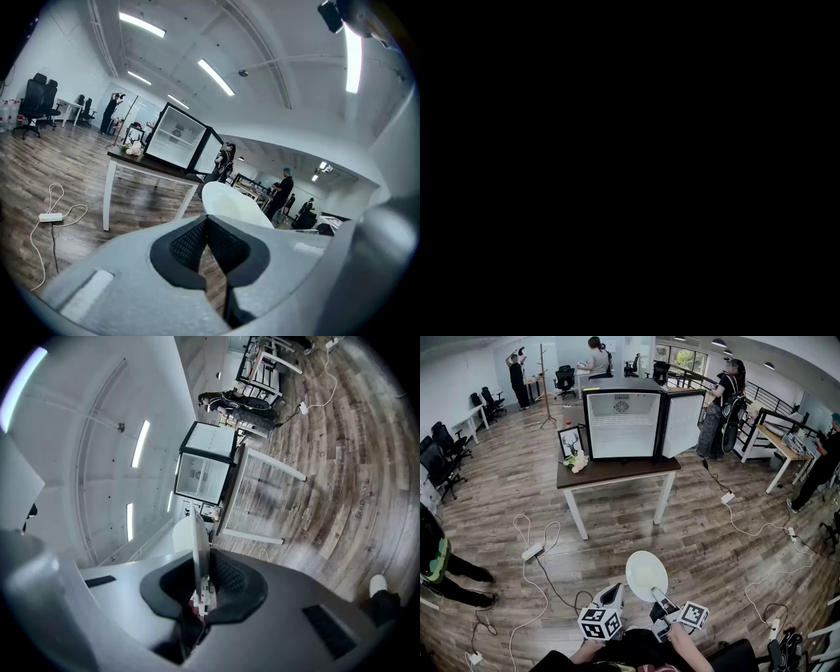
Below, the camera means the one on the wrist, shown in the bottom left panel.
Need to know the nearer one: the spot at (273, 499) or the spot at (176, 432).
the spot at (273, 499)
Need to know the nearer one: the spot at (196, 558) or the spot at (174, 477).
the spot at (196, 558)
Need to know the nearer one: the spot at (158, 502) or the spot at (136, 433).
the spot at (136, 433)
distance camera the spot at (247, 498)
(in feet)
around 7.4 ft
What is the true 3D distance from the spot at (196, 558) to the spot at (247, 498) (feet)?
around 7.8 ft
